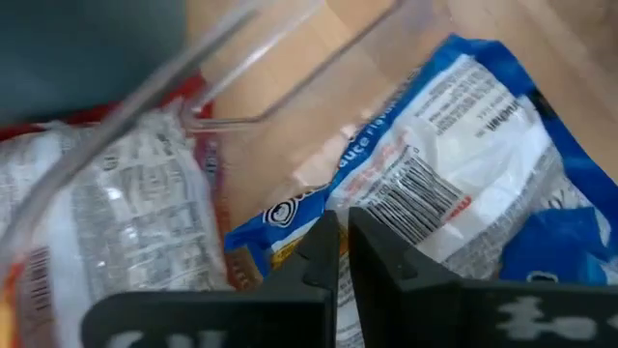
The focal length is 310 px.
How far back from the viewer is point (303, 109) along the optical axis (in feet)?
0.521

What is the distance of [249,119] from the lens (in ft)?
0.520

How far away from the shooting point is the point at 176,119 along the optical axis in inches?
5.16

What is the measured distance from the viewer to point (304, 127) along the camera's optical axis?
158 millimetres

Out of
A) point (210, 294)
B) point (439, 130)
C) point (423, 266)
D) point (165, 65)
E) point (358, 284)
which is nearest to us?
point (210, 294)

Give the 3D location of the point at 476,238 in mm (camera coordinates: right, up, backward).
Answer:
(55, -21, -103)

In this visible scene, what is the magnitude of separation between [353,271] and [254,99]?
0.341ft

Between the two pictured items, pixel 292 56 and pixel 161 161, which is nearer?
pixel 161 161

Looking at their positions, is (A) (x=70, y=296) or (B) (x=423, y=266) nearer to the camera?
(B) (x=423, y=266)

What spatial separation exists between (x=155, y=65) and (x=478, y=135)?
13.5 cm

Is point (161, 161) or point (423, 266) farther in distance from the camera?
point (161, 161)

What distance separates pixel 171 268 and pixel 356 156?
0.081 meters

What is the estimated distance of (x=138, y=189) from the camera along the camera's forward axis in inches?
4.73

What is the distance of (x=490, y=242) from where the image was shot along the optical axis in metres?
0.104

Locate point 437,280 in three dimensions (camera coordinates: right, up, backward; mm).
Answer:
(25, -21, -61)

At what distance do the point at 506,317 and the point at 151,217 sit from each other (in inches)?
4.62

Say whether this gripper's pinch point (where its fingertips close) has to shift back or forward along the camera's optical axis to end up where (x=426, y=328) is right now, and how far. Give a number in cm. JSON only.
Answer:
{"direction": "back", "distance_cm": 5.9}

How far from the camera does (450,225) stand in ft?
0.343

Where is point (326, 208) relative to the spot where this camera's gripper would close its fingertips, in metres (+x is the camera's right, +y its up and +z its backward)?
(-0.004, 0.006, -0.005)

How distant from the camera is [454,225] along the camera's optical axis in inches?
4.10

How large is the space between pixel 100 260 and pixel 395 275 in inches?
4.25

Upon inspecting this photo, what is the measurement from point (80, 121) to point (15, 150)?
0.025 meters

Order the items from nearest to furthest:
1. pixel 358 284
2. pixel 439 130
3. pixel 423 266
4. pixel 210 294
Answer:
pixel 210 294, pixel 423 266, pixel 358 284, pixel 439 130

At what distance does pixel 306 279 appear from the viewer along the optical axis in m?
0.062

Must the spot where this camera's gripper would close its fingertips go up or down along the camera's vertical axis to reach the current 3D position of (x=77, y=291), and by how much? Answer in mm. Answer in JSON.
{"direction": "down", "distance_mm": 23}

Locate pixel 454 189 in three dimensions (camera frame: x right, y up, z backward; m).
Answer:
(0.049, -0.005, -0.106)

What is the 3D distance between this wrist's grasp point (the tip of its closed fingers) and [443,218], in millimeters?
35
